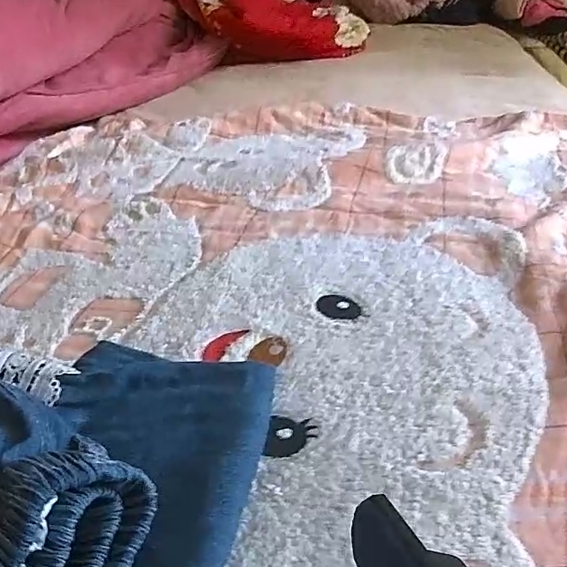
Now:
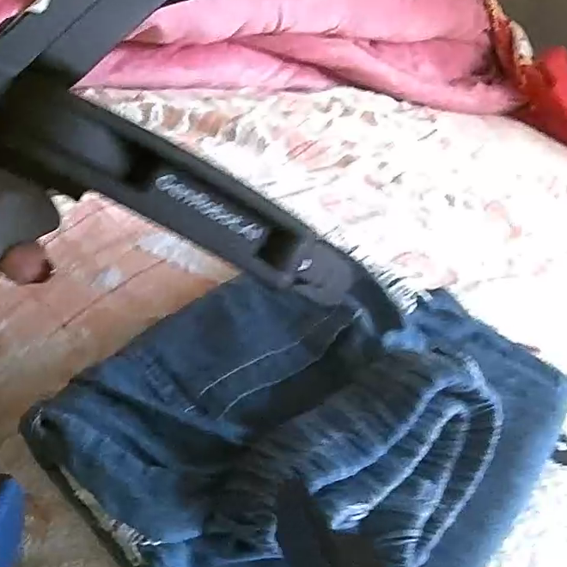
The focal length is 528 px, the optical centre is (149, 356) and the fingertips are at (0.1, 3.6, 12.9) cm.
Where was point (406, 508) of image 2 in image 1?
out of view
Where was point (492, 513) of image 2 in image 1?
out of view
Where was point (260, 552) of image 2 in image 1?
out of view
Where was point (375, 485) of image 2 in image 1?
out of view
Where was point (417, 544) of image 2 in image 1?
out of view
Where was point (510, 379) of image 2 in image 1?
[185, 407]
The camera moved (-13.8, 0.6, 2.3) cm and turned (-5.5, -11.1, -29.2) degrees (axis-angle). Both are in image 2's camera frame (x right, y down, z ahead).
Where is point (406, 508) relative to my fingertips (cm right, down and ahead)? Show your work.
Match in image 1: out of view, so can't triangulate
Depth ≈ 17.4 cm
Right of the camera ≈ 9.6 cm
Down from the camera ≈ 5.7 cm
Offset = (right, down, depth) − fingertips = (9.6, 5.7, 17.4) − (0.1, 3.6, 12.9) = (9.5, 2.1, 4.5) cm
If I closed now, would that point be between the fingertips? no
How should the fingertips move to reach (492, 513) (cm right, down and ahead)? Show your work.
Match in image 1: out of view, so can't triangulate
Depth ≈ 19.3 cm
Right of the camera ≈ 15.4 cm
Down from the camera ≈ 7.1 cm
Offset = (right, down, depth) − fingertips = (15.4, 7.1, 19.3) − (0.1, 3.6, 12.9) = (15.3, 3.5, 6.4) cm
If I closed now, would that point be between the fingertips? no
